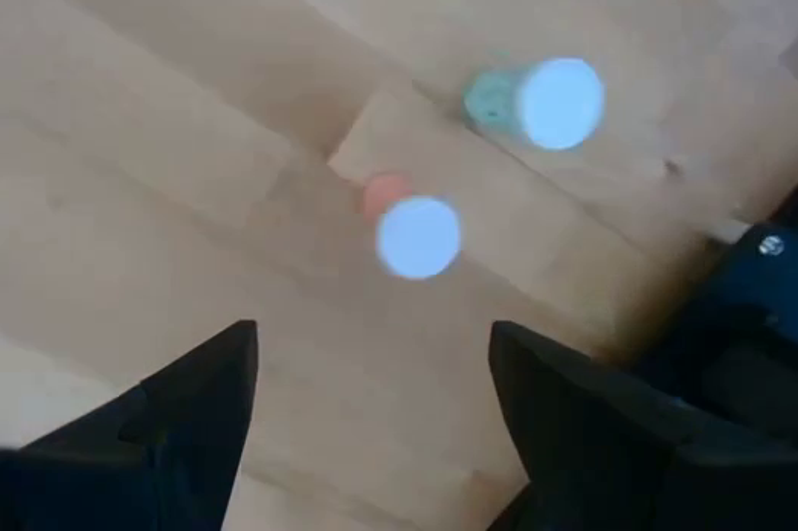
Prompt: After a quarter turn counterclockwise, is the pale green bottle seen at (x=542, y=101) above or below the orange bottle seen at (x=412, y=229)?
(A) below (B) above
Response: B

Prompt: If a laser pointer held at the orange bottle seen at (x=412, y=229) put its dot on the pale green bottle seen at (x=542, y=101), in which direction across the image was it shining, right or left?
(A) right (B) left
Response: A

